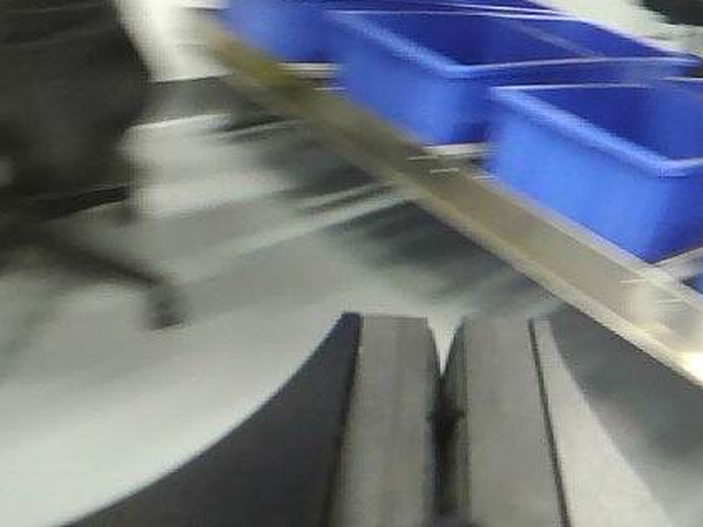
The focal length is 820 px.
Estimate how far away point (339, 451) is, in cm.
8.5
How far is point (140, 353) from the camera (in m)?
1.477
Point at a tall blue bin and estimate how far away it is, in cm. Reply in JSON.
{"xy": [421, 68], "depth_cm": 148.6}
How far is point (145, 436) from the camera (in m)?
1.293
